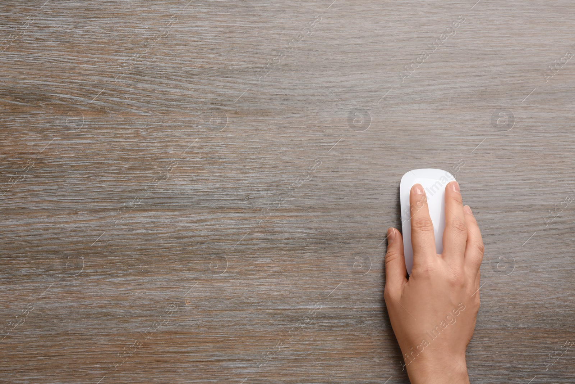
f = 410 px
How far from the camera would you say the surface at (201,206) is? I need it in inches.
16.8
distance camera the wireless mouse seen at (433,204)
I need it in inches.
16.4
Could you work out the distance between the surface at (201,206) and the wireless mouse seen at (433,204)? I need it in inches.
9.4
